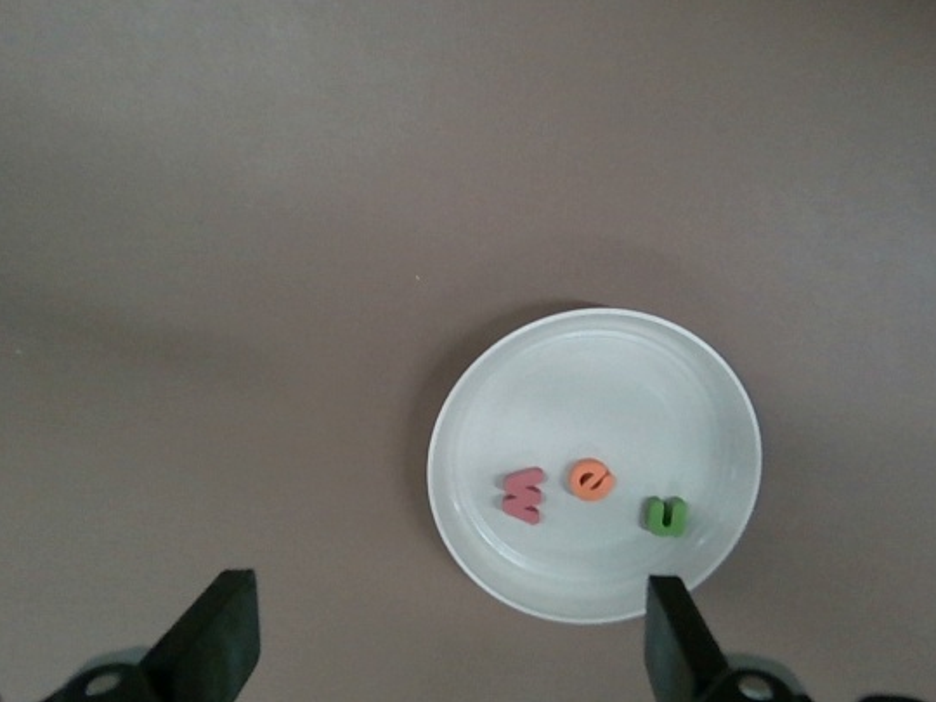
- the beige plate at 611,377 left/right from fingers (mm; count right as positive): 78
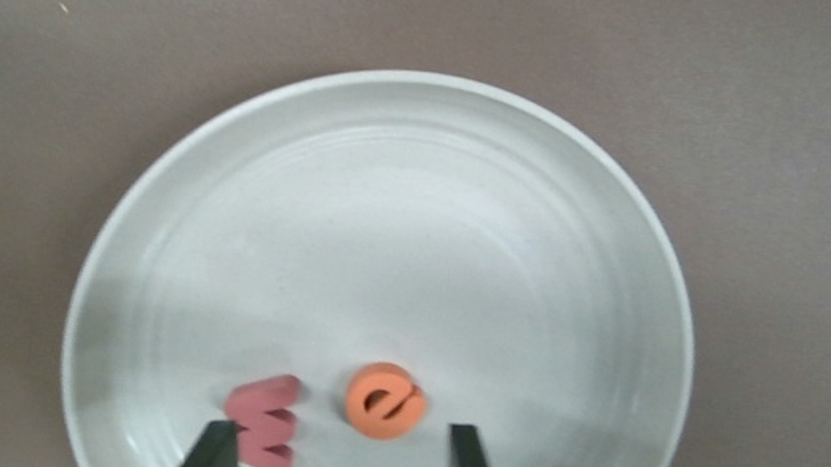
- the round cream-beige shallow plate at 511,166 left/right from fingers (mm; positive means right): 50
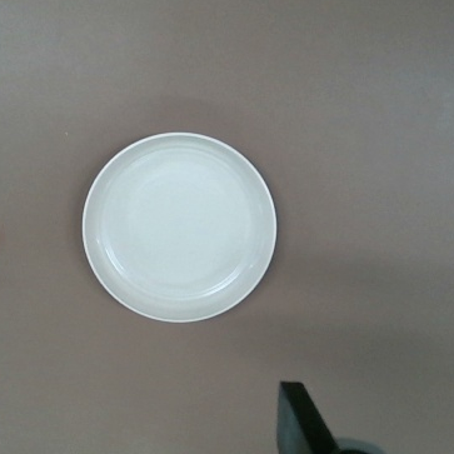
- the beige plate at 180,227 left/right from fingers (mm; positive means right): 23
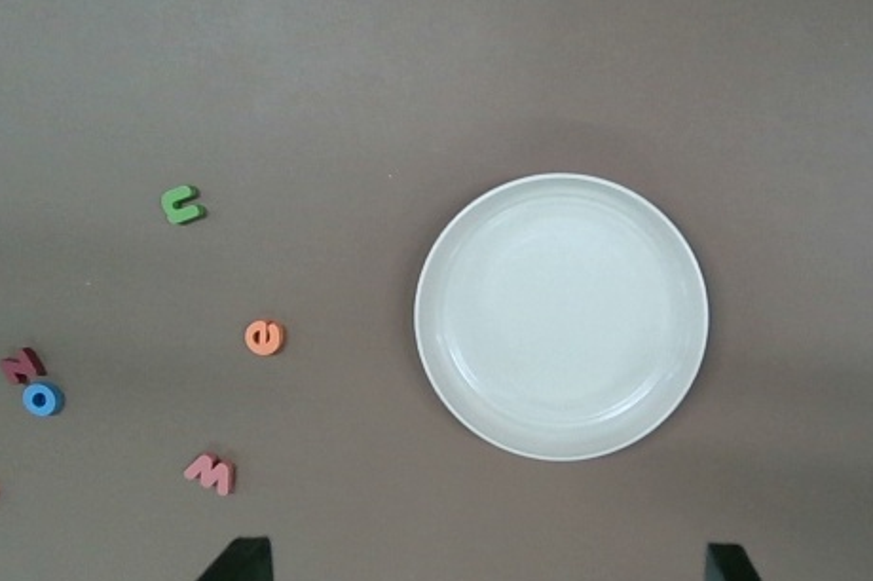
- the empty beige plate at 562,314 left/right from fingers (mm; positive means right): 27
